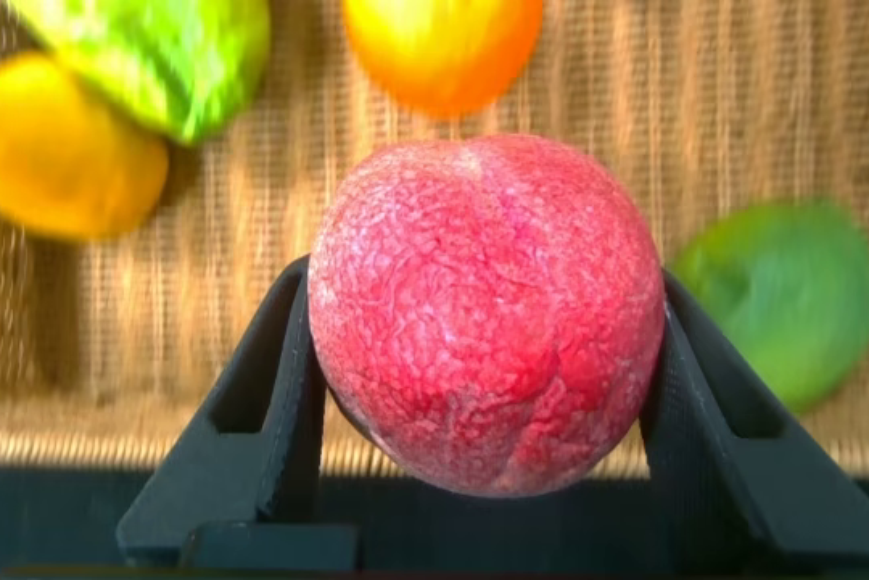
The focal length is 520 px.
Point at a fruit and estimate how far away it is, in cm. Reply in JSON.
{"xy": [488, 289], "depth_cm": 8.6}
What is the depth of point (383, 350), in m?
0.09
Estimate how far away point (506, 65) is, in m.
0.18
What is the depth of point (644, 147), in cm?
22.1
